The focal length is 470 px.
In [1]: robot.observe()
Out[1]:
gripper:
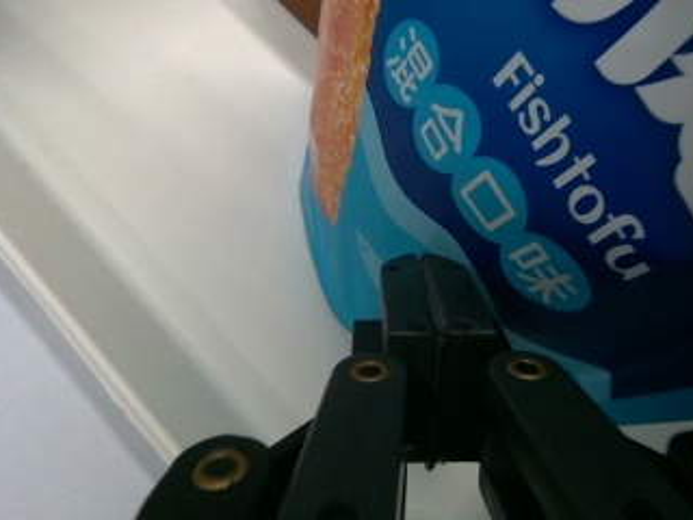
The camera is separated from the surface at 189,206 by 184 mm.
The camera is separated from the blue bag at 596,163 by 76 mm.
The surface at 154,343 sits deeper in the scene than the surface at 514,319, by 78 mm.
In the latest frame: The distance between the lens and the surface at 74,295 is 167 mm.
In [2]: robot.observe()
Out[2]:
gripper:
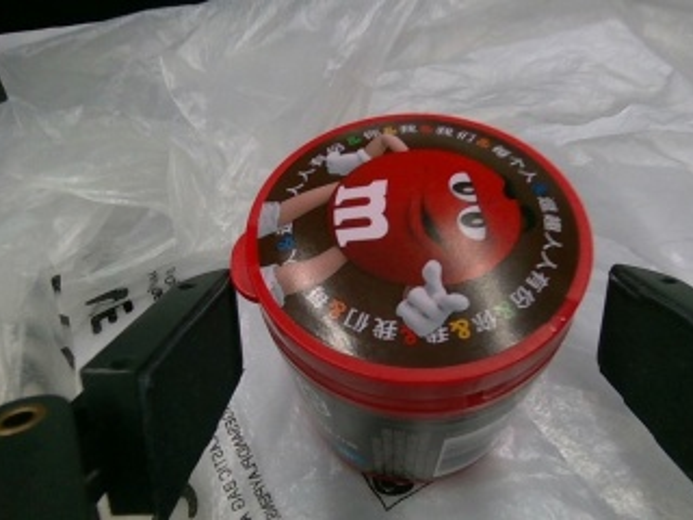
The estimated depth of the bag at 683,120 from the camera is 130 mm.
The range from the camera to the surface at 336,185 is 91 mm.
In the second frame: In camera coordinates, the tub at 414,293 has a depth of 74 mm.
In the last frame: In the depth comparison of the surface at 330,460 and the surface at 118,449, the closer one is the surface at 118,449.
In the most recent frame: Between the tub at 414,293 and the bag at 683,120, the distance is 114 mm.
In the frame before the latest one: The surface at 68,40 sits 205 mm from the camera.
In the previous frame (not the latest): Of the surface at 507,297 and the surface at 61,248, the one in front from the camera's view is the surface at 507,297.
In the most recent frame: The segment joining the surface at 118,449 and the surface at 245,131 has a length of 94 mm.
